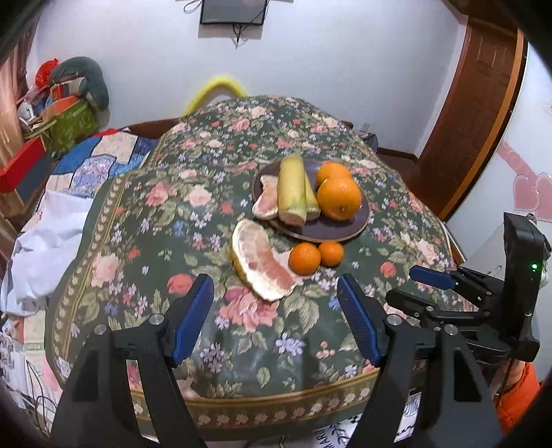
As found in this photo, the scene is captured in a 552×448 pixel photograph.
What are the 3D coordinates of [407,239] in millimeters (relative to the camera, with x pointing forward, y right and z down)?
(313, 223, 29)

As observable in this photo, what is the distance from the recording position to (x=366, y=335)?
7.1 centimetres

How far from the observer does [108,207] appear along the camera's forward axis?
0.942 feet

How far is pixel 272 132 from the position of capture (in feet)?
1.84

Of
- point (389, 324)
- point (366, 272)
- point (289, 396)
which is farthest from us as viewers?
point (366, 272)

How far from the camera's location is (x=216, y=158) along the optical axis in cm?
46.4

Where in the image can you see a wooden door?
[476,121]

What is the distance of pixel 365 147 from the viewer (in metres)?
0.64

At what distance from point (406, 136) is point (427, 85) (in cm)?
64.2

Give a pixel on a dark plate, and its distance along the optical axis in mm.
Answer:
[332,234], 287 mm

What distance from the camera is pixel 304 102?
0.70 metres

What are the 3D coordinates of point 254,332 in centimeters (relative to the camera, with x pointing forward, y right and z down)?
(18.3, -2.1, 10.5)

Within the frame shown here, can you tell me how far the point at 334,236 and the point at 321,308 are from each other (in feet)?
0.35

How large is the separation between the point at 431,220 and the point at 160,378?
525mm

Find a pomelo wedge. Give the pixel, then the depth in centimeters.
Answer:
(262, 262), 22.8 centimeters

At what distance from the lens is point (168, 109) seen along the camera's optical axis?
121.4 centimetres

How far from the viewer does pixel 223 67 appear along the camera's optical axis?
1.10 metres

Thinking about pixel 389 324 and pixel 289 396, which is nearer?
pixel 389 324

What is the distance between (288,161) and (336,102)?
1525 millimetres

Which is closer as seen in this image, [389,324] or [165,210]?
[389,324]
